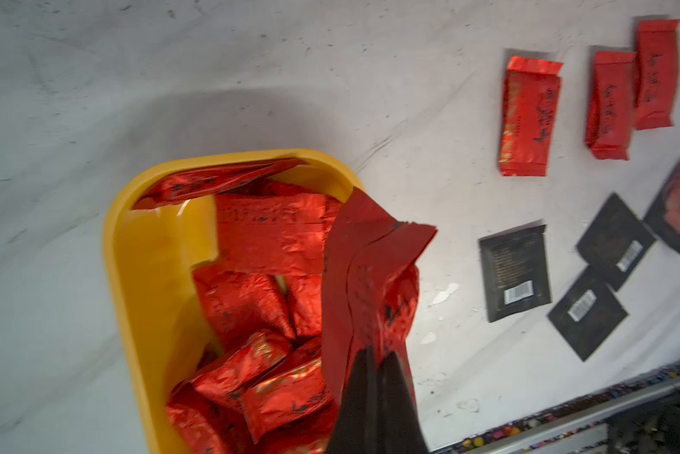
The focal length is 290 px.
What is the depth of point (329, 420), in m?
0.245
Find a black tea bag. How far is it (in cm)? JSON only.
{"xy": [512, 251], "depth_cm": 31.0}
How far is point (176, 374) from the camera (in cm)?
21.4
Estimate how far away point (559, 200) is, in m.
0.321
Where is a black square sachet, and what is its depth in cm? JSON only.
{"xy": [587, 314], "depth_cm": 34.7}
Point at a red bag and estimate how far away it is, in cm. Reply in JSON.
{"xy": [532, 82], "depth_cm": 27.8}
